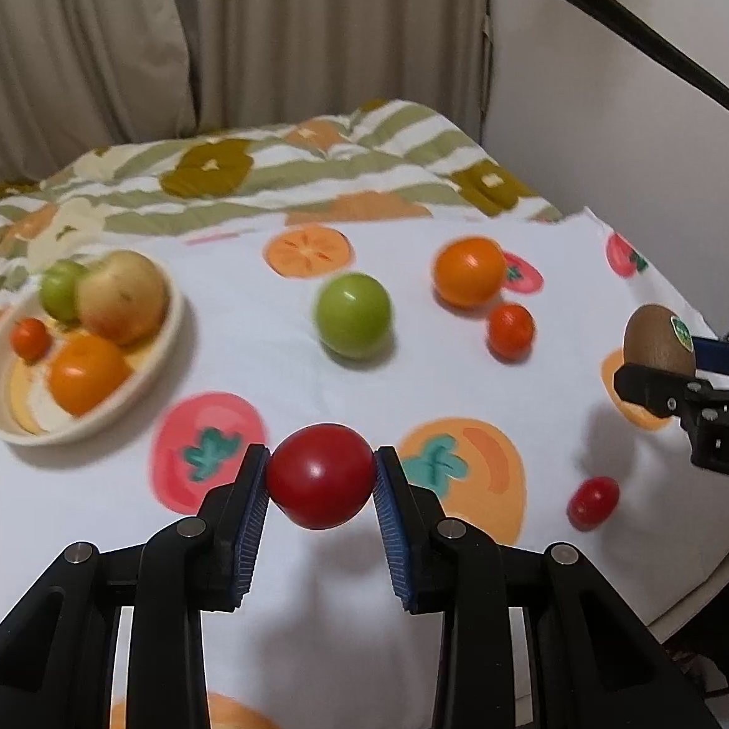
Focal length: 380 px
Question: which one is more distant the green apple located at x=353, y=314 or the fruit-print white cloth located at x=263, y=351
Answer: the fruit-print white cloth

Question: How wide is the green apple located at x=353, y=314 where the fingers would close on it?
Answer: 5.1 centimeters

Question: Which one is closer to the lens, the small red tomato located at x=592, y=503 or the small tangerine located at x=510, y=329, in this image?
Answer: the small red tomato

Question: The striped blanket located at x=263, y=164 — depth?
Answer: 78.8 centimeters

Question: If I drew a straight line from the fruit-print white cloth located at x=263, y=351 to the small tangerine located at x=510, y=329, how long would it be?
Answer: 17.5 centimeters

